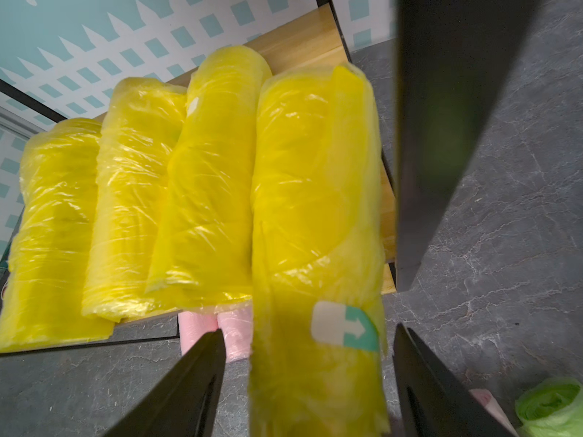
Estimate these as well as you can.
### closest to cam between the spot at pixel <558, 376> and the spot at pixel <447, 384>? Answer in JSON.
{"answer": "spot at pixel <447, 384>"}

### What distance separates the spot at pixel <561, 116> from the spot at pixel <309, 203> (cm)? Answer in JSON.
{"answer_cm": 36.7}

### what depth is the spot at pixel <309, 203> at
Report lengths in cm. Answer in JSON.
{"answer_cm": 8.7}

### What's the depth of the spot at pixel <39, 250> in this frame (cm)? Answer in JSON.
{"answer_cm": 14.4}

